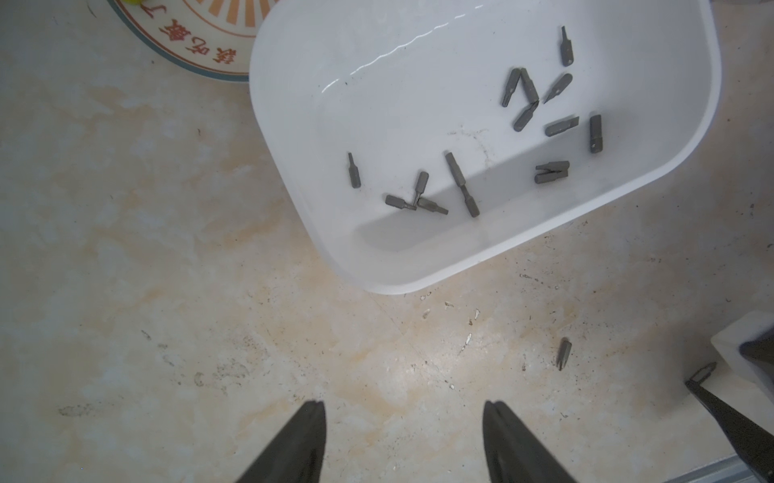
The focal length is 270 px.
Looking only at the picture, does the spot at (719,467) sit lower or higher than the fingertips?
lower
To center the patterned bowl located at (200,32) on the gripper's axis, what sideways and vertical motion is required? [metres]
0.136 m left, 0.130 m up
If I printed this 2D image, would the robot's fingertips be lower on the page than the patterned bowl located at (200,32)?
yes
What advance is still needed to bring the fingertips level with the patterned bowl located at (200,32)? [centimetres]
17.4 cm
